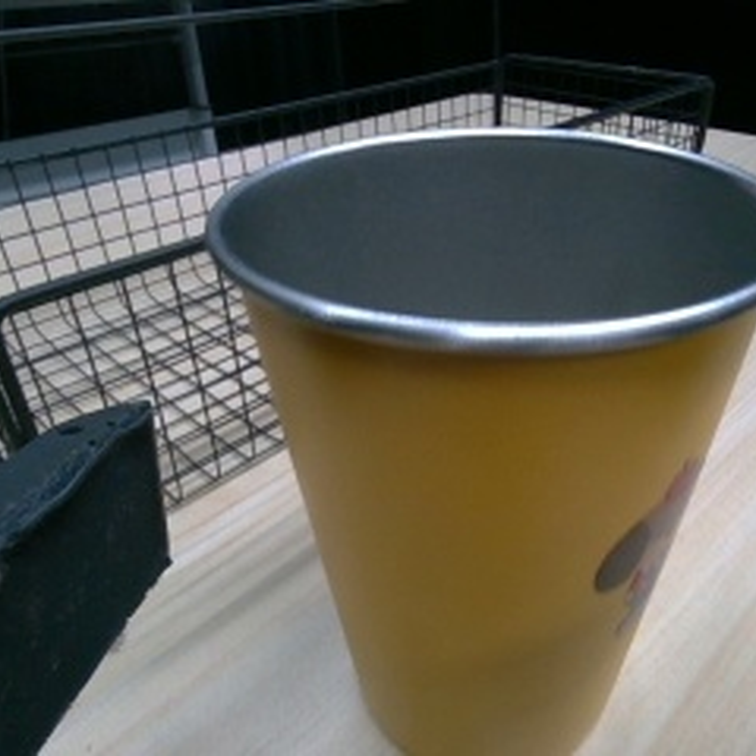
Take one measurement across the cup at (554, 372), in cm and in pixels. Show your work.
True span: about 9.8 cm
Edges: (472, 131), (639, 620)
Span in pixels = sqrt((639 - 472)^2 + (620 - 131)^2) = 517 px
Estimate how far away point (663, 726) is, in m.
0.15
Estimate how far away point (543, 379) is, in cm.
7.4
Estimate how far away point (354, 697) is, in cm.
15.8
